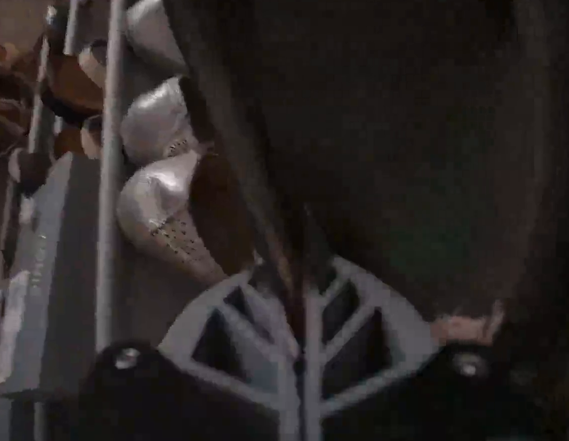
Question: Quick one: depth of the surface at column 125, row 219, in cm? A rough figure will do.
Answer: 33cm

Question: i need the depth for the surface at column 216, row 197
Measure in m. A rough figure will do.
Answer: 0.32m

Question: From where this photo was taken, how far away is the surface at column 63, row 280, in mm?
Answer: 347mm

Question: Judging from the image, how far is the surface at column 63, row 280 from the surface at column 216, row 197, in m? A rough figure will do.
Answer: 0.13m

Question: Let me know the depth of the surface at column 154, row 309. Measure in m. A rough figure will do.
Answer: 0.34m

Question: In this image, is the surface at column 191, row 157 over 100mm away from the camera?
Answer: Yep

